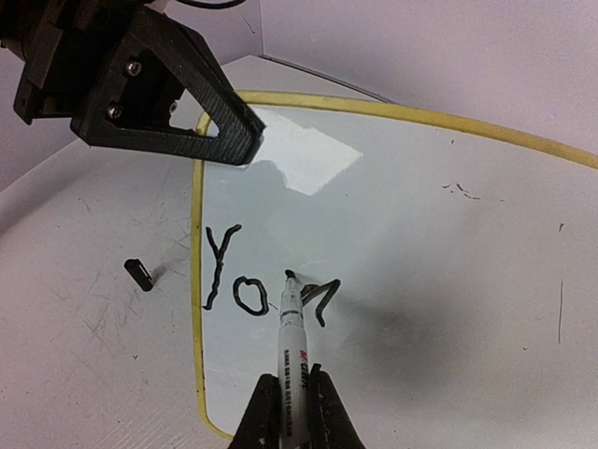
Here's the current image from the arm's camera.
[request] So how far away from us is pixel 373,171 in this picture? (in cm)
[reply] about 11.2 centimeters
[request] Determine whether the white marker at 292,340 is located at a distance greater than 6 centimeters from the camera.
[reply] yep
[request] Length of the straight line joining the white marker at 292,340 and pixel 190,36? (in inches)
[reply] about 5.4 inches
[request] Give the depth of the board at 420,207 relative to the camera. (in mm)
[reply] about 111 millimeters
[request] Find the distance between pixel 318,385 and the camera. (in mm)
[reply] about 80 millimeters
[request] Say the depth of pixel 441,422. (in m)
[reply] about 0.131 meters
